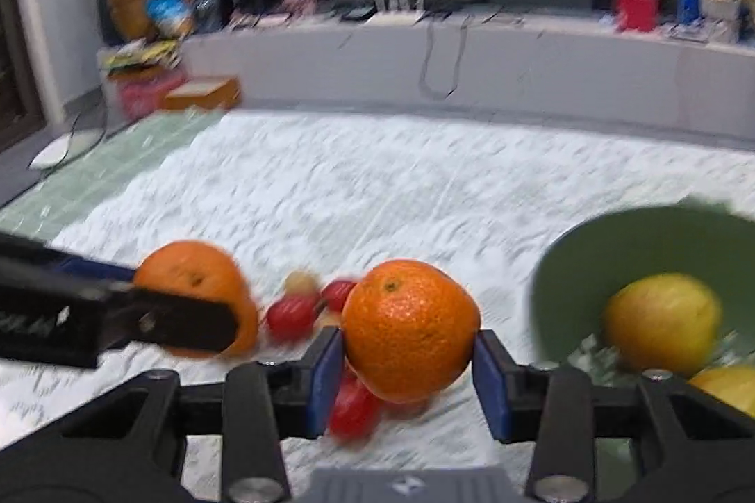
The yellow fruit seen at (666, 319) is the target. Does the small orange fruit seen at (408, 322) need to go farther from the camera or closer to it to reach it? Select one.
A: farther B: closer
A
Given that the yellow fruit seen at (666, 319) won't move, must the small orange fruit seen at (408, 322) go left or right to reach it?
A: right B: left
A
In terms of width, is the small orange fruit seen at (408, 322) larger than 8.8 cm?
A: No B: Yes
A
